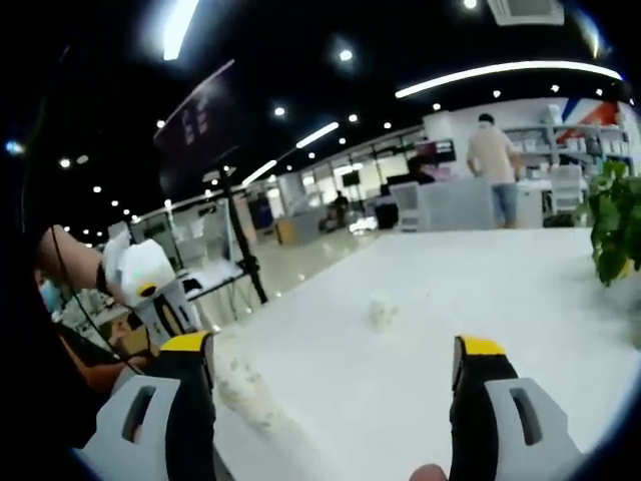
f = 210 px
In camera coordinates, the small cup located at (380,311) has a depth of 42.5cm.
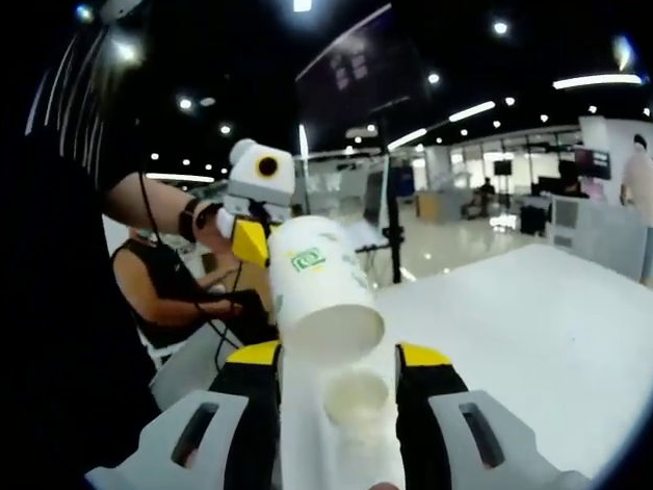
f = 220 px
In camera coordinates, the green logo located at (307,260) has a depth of 11.7cm.
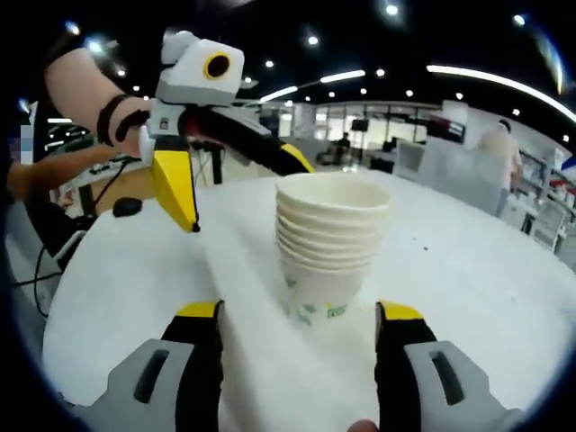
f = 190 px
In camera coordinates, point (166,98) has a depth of 10.9cm.
